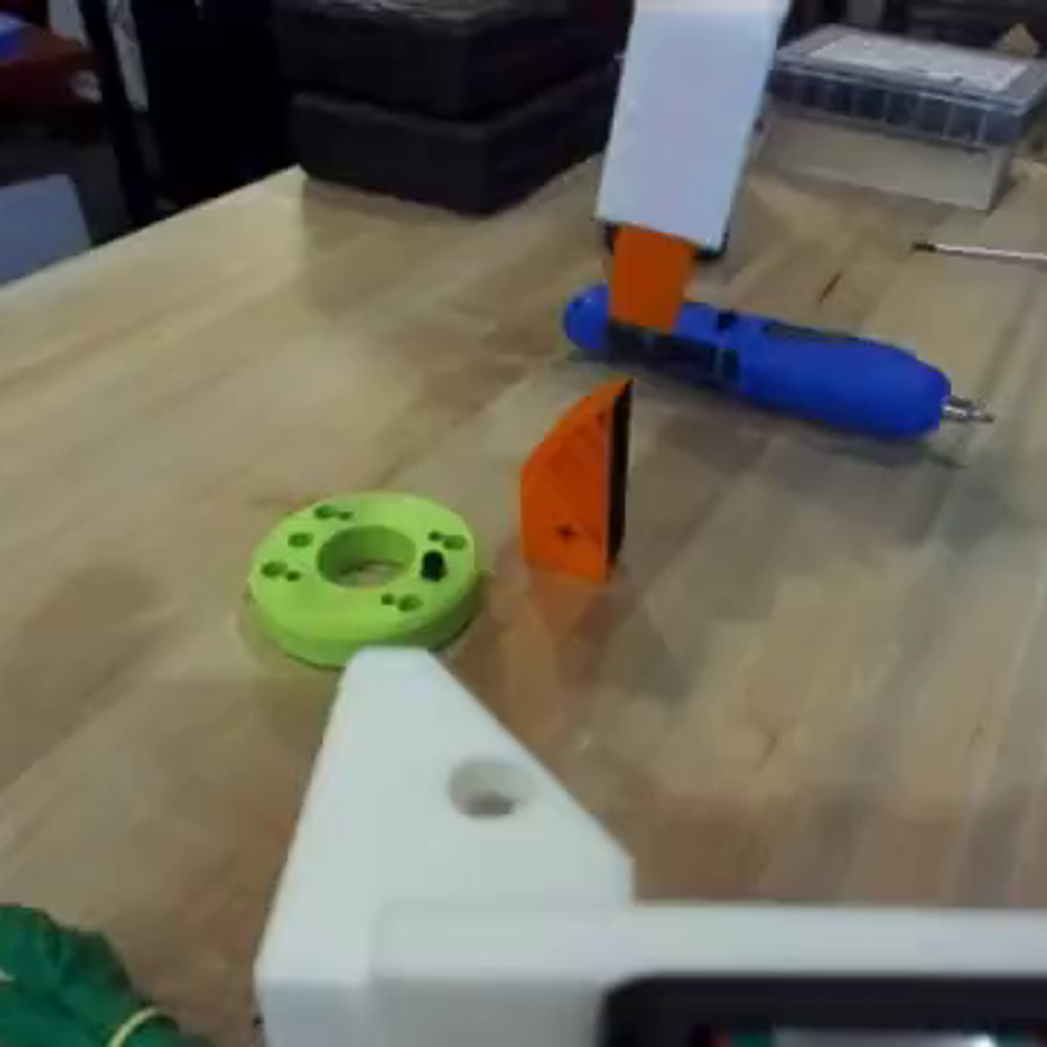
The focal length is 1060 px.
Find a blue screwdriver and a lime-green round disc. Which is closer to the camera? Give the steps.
Blue screwdriver: at (841, 379), depth ≈ 51.4 cm
Lime-green round disc: at (362, 571), depth ≈ 43.1 cm
Depths: 43.1 < 51.4
Closer: lime-green round disc
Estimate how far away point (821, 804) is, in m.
0.354
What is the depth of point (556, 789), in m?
0.135
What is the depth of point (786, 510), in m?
0.483
